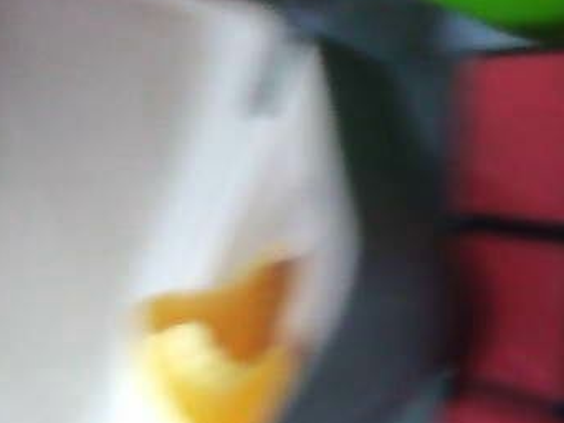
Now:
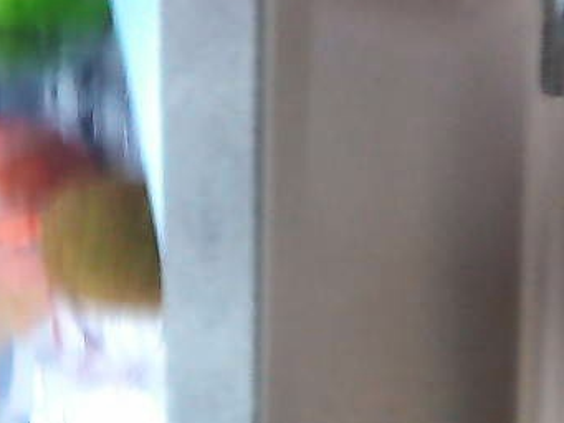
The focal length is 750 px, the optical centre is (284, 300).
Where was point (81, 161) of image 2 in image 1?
out of view
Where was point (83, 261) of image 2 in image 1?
out of view
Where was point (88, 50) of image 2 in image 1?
out of view
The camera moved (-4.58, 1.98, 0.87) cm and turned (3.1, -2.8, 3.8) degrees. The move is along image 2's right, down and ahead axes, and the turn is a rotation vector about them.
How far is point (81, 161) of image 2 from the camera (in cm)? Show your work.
Same point in image 1: out of view, so can't triangulate
Depth ≈ 34.4 cm
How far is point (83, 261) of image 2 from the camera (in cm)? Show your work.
Same point in image 1: out of view, so can't triangulate
Depth ≈ 25.6 cm
